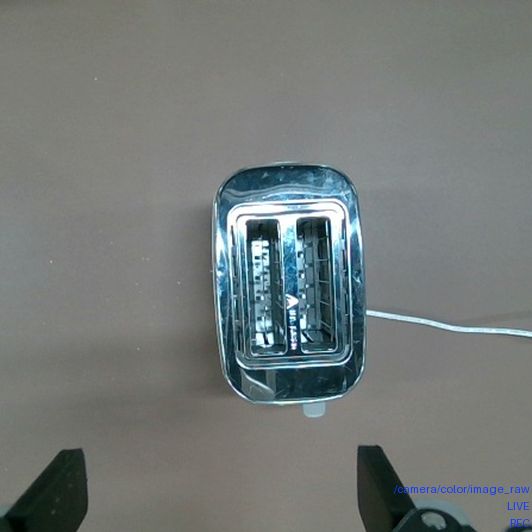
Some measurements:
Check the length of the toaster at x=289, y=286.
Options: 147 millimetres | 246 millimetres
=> 246 millimetres
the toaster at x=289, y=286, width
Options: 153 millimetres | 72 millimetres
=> 153 millimetres
